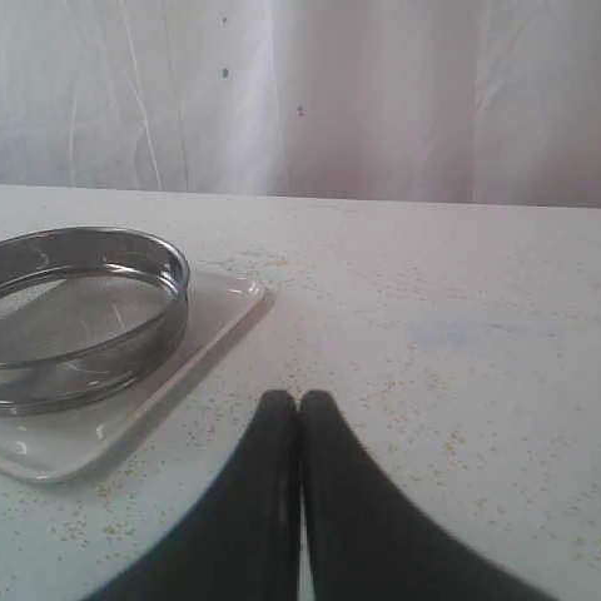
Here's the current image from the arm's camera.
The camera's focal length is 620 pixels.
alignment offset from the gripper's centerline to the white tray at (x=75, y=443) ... Left: 13.3 centimeters and down: 16.6 centimeters.
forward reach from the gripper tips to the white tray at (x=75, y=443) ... 23.6 centimeters.
